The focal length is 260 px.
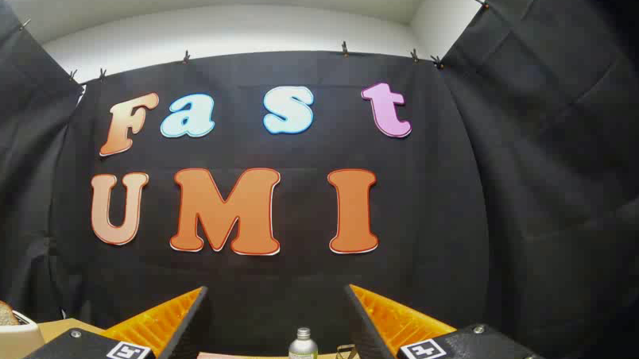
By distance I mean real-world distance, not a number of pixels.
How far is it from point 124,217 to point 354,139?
39.18 inches

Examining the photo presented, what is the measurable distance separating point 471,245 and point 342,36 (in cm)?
182.1

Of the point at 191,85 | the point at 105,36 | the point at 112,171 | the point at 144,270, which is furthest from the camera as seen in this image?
the point at 105,36

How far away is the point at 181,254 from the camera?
0.769m

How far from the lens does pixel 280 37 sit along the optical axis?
161.4cm

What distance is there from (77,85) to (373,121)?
1827 mm

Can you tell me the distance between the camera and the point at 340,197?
0.916 metres

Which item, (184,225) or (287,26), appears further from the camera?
(287,26)

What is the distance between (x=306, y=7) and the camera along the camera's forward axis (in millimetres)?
1910

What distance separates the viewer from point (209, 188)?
0.871 meters

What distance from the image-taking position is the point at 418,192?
37.98 inches

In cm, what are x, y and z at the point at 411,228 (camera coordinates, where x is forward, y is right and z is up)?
(89.5, 33.7, -19.9)

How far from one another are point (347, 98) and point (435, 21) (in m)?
1.531

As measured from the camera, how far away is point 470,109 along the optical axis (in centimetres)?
107.3

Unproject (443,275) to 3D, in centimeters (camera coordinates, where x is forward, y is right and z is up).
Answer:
(79.8, 45.1, -37.9)

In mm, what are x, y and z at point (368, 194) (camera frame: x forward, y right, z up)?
(935, 178, -60)

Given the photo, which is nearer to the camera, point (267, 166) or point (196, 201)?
point (196, 201)

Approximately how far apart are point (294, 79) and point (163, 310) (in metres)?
1.277

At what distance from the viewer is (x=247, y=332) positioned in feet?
2.219

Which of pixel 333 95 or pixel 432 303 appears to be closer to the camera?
pixel 432 303

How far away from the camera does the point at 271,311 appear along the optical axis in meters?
0.717

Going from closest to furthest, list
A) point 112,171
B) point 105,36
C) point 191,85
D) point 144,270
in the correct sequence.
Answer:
point 144,270, point 112,171, point 191,85, point 105,36

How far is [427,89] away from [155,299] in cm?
161.3
